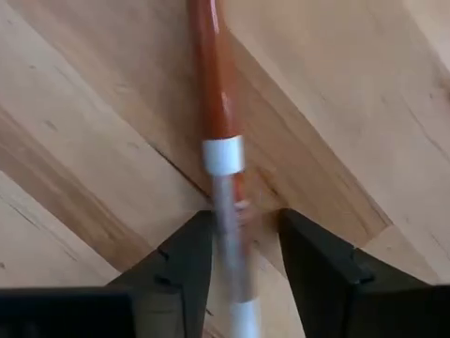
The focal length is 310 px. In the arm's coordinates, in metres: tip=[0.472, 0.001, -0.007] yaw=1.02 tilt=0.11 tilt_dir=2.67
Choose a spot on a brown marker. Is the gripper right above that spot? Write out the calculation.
Brown marker: at (217, 103)
Going straight down, the gripper lands at: (249, 221)
Gap right in the image ≈ -0.011 m
Gap up in the image ≈ 0.041 m
Image right, in the arm's axes = (cos(yaw), sin(yaw)) = (cos(1.02), sin(1.02)) = (0.523, 0.852)
Image up, in the arm's axes = (-sin(yaw), cos(yaw)) = (-0.852, 0.523)
Move = gap right · image right + gap up · image up = -0.011 · (0.523, 0.852) + 0.041 · (-0.852, 0.523) = (-0.041, 0.012) m
Goal = tip + move = (0.472, 0.001) + (-0.041, 0.012) = (0.431, 0.013) m
Length of the move = √((-0.041)² + 0.012²) = 0.043 m
Lined up (within 0.02 m)? 0.043 ≥ 0.02, so no
